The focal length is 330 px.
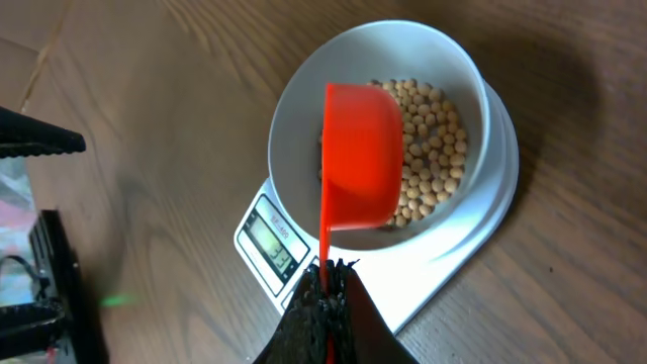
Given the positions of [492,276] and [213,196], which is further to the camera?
[213,196]

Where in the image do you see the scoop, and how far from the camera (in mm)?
(359,152), 110 mm

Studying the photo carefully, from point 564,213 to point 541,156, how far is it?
0.035m

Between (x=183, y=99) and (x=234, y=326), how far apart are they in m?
0.267

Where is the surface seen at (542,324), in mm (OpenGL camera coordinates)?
(124, -81, -182)

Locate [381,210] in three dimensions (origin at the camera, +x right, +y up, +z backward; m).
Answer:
(0.021, -0.011, -0.113)

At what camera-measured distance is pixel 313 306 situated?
3.03 inches

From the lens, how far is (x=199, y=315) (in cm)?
32.8

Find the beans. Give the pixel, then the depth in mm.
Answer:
(435, 152), 182 mm

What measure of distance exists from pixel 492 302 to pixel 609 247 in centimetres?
6.7

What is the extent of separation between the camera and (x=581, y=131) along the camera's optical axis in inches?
7.27

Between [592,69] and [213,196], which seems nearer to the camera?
[592,69]

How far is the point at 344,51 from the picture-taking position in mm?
186

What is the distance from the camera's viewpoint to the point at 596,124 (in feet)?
0.596

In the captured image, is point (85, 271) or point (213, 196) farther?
point (85, 271)

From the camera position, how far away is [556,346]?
0.177 metres

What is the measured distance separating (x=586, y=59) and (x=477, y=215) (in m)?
0.115

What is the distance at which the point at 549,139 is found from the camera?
19.3 centimetres

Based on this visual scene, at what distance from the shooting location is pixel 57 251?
48.7 centimetres
